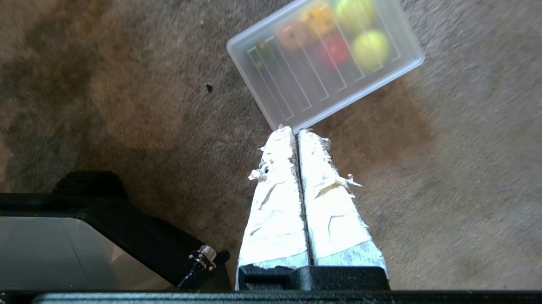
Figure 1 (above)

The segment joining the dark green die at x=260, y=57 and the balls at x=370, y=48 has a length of 18.3 cm.
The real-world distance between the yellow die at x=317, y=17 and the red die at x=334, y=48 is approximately 5.9 cm.
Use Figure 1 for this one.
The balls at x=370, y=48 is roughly 5.8 cm across.
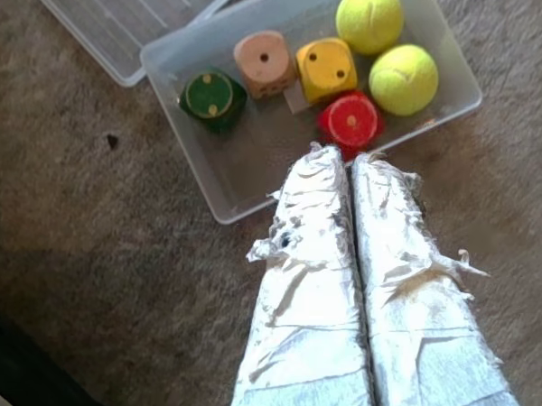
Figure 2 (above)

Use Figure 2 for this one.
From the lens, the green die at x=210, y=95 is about 54.6 cm away.
